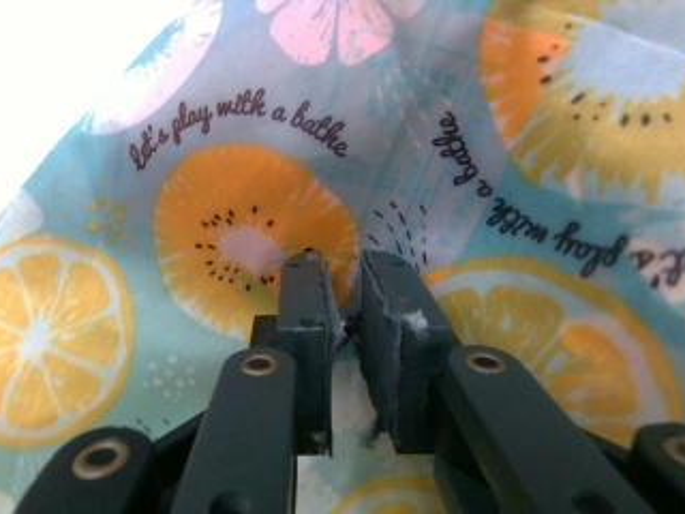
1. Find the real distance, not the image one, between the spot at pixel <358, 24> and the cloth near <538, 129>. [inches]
about 2.2 in
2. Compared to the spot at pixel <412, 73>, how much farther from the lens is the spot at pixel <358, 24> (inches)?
about 0.8 in
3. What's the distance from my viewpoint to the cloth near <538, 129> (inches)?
about 3.9 in
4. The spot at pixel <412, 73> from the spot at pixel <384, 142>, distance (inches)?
about 0.6 in
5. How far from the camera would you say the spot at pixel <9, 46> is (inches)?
about 8.1 in
